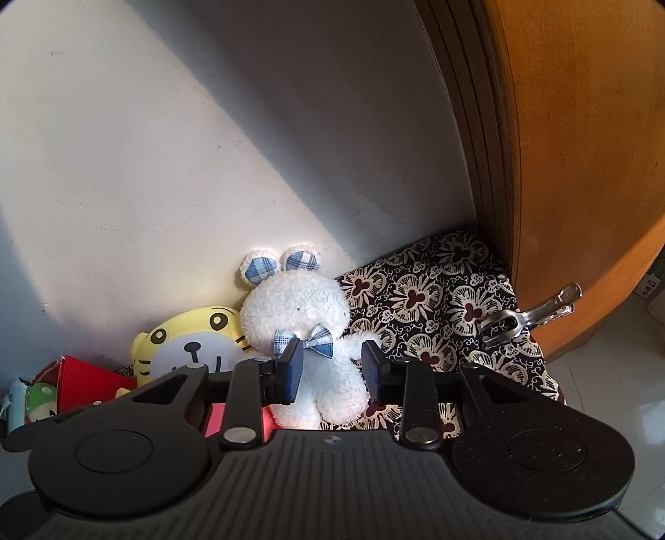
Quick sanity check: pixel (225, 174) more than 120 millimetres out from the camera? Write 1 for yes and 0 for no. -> 1
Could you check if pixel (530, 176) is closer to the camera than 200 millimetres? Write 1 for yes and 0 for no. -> 1
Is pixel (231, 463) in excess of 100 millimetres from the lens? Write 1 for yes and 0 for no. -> 0
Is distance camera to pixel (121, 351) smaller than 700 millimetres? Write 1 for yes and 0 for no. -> 1
